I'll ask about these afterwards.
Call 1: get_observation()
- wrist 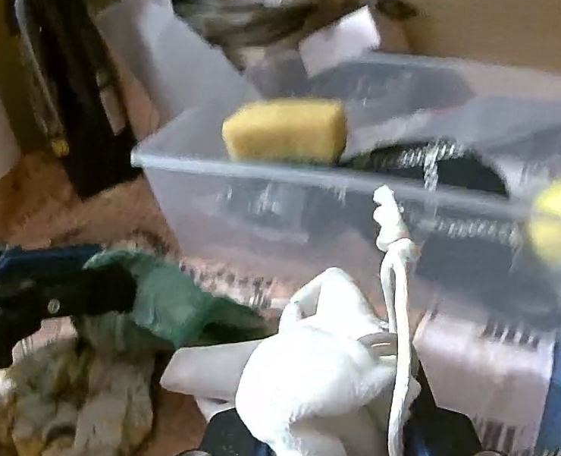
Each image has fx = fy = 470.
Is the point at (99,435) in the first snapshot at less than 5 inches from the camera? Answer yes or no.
no
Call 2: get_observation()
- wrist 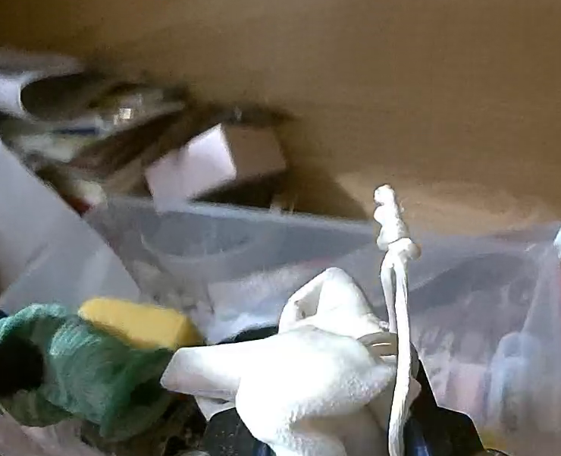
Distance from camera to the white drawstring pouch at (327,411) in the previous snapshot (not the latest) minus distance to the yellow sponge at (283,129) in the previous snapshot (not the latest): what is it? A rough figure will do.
approx. -6 inches
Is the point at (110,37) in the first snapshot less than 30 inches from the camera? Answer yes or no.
yes
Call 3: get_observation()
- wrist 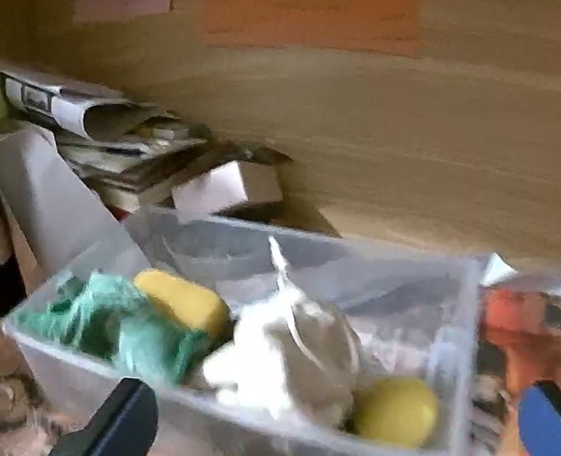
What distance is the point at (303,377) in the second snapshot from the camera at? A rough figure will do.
approx. 3 inches
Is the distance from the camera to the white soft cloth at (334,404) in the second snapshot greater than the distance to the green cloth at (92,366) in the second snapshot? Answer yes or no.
no
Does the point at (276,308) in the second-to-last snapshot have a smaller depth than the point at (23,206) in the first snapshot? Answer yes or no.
yes
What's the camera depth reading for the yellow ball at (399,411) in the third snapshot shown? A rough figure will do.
approx. 9 inches
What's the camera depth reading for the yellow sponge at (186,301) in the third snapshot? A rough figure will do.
approx. 11 inches
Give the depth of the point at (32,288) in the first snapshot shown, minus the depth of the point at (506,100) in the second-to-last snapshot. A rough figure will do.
-4 inches
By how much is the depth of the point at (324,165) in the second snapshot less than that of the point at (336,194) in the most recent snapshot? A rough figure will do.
3 inches
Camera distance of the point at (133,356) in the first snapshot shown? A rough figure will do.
approx. 8 inches
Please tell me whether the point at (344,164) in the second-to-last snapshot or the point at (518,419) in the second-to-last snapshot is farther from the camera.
the point at (344,164) in the second-to-last snapshot
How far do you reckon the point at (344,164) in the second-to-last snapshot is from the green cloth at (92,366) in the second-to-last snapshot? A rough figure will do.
approx. 9 inches
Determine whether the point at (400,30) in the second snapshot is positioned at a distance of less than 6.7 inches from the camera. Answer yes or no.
no
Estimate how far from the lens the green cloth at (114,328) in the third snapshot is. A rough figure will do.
approx. 9 inches
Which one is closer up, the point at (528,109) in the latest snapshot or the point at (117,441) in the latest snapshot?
the point at (117,441) in the latest snapshot
